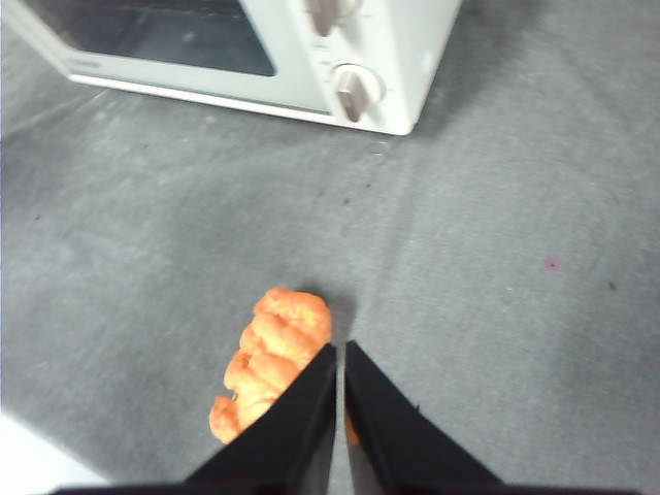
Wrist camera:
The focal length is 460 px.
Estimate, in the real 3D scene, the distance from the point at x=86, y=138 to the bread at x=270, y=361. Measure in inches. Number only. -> 13.0
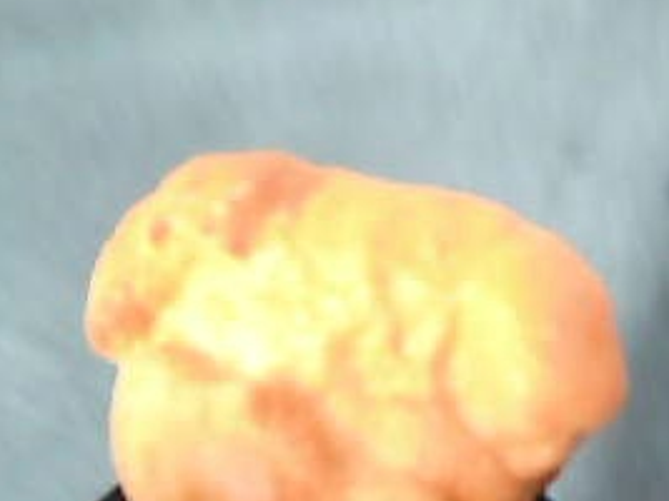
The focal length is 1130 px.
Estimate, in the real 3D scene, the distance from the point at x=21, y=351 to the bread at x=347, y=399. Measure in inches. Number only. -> 8.2
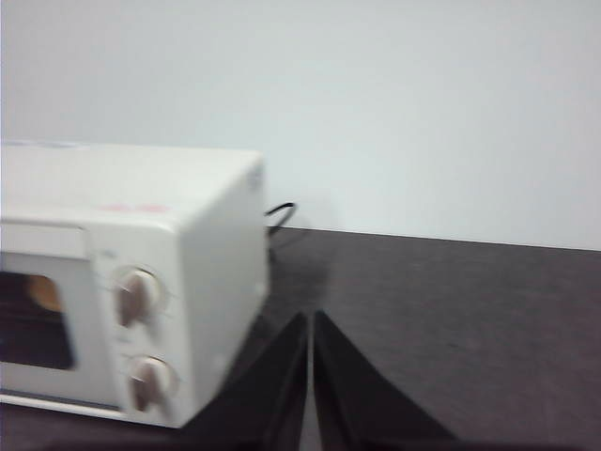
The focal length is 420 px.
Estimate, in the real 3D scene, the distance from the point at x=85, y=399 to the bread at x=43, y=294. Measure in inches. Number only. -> 3.9
